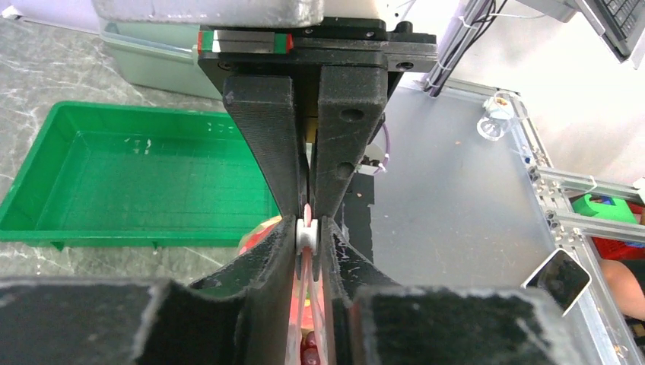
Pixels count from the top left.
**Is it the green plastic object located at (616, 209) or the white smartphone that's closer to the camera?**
the white smartphone

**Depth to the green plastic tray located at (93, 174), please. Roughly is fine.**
21 inches

